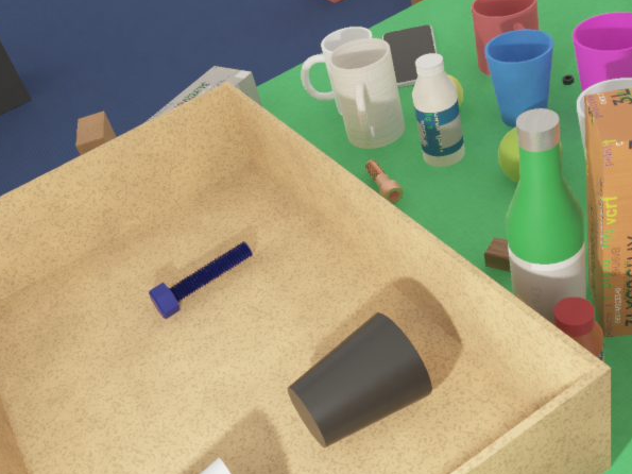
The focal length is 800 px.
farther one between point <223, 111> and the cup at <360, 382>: point <223, 111>
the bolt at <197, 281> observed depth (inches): 33.8
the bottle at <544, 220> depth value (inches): 23.9
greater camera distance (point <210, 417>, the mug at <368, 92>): mug at <368, 92>
